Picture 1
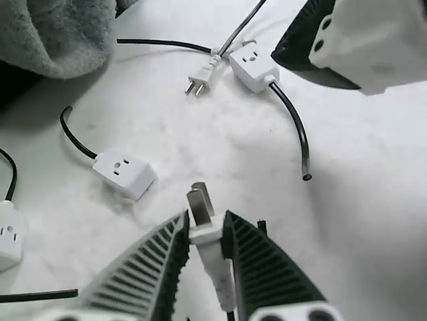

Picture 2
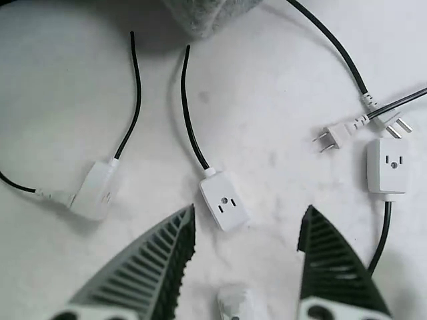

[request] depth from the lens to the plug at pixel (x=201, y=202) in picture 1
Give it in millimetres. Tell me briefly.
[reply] Depth: 124 millimeters.
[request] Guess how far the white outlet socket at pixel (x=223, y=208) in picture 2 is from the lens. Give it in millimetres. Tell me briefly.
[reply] 258 millimeters.
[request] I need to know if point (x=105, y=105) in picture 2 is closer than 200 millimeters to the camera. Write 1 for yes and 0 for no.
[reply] 0
